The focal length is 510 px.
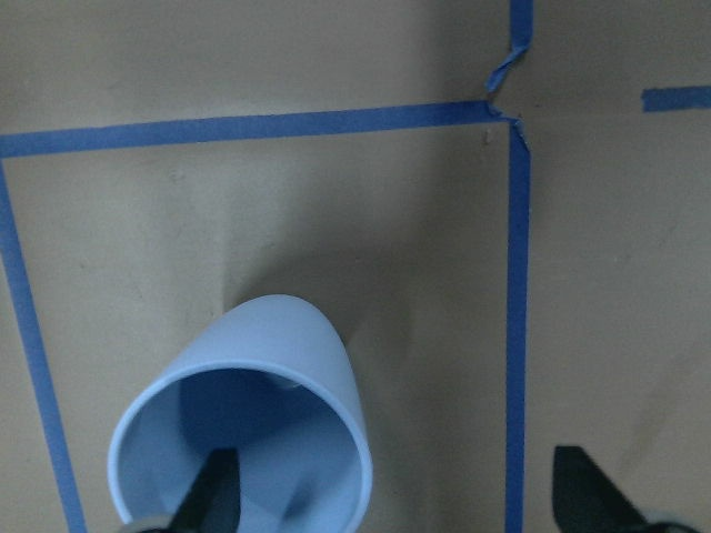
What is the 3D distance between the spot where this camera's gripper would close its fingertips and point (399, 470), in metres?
0.127

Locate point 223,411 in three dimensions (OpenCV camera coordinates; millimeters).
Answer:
(-61, 65, 230)

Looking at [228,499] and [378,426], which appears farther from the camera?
[378,426]

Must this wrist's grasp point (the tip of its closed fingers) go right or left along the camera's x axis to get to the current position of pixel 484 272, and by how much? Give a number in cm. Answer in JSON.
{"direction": "right", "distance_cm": 4.8}

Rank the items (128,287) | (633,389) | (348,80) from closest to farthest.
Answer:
(348,80), (128,287), (633,389)

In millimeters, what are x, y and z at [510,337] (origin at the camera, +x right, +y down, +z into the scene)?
(75, 36, 258)

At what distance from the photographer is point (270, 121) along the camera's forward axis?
8.98 inches

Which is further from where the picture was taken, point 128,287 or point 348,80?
point 128,287

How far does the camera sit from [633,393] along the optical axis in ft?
0.881

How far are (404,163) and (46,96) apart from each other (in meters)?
0.160

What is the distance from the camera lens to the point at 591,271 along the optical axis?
0.250m

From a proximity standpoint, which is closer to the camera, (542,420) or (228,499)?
(228,499)

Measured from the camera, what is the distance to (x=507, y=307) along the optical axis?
0.253m

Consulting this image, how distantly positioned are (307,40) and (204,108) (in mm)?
53

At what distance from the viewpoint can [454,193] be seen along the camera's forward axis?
238mm

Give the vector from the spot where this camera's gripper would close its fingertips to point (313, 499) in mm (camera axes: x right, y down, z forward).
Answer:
(-29, 29, 33)

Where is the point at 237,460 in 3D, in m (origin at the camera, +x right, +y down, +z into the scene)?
(-0.034, 0.055, 0.144)

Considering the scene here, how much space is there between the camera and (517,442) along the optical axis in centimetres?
27.3

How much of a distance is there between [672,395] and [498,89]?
18.4 cm

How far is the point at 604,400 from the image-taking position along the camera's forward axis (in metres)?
0.269

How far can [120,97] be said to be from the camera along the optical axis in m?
0.224

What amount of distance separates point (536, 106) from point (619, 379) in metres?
0.146

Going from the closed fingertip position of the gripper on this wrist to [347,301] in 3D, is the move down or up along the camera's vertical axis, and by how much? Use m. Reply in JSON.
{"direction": "up", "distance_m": 0.041}

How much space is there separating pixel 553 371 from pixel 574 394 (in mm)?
19

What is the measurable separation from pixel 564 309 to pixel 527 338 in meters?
0.023

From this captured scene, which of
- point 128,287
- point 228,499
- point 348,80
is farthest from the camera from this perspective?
point 128,287

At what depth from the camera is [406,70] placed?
0.224m
